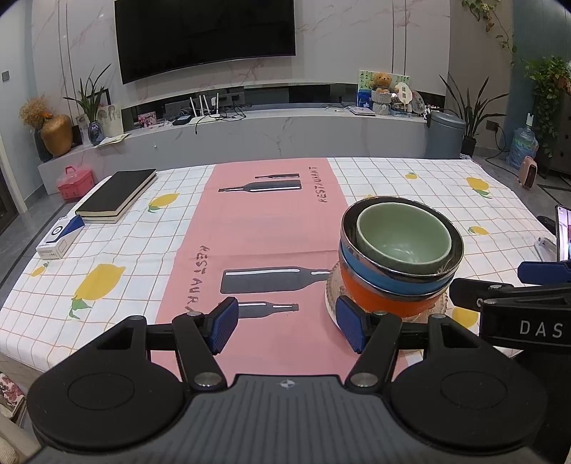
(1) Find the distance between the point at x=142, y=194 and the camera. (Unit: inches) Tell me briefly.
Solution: Along the camera's viewing axis, the point at x=142, y=194 is 22.4in out.
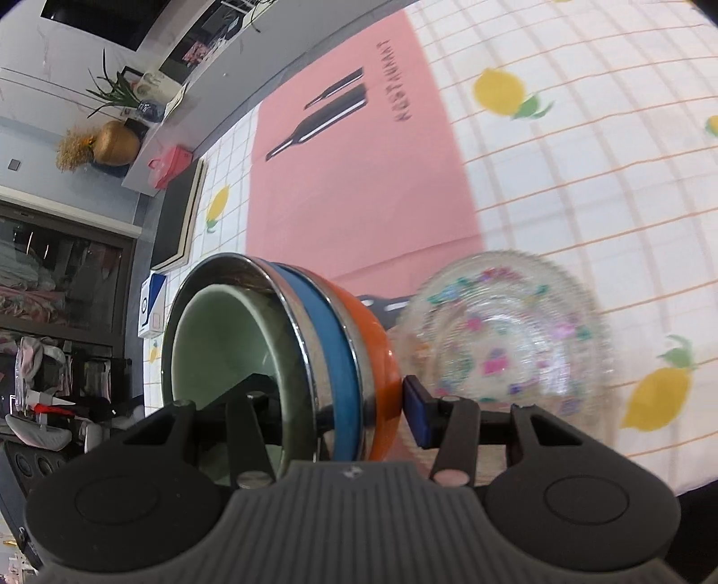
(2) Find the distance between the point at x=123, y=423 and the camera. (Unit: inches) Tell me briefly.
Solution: Along the camera's viewing axis, the point at x=123, y=423 is 53.8in out.
